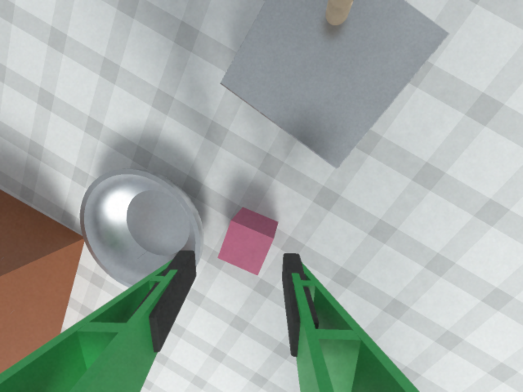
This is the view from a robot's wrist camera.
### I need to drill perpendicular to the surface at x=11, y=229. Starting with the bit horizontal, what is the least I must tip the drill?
0 deg

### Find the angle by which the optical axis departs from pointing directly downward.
17 deg

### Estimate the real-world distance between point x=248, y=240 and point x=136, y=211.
8.9 centimeters

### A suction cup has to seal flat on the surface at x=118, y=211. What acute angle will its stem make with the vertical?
34 deg

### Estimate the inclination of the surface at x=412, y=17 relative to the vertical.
90 deg

